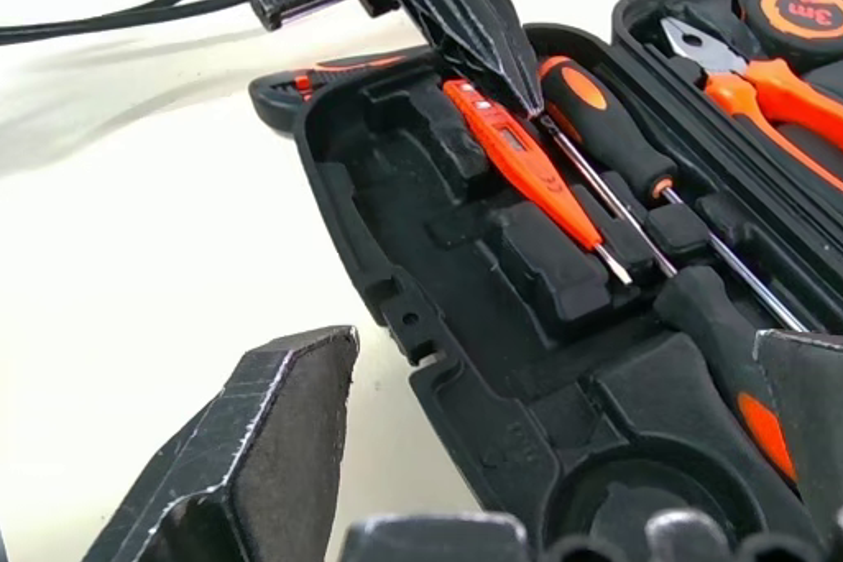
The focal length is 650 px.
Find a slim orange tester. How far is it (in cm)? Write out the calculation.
Pixel: (531, 168)
Edges: (522, 195), (555, 168)
Span in the image = sqrt((555 - 522)**2 + (195 - 168)**2) = 43 px
Real span ~ 1.6 cm
Depth = focal length * real span / span in the image = 650 * 1.6 / 43 = 24.2 cm
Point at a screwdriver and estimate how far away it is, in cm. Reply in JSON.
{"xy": [630, 135], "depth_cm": 25.6}
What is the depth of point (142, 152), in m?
0.289
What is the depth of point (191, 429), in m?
0.067
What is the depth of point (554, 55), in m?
0.292
